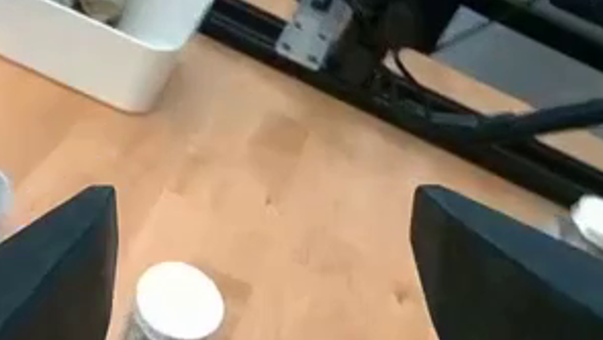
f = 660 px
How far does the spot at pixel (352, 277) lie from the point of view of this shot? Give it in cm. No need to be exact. 55 cm.
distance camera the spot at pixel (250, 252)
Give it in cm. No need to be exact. 52 cm.
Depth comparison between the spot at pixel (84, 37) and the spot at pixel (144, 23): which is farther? The spot at pixel (144, 23).
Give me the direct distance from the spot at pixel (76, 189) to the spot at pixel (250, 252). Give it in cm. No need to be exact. 14 cm.
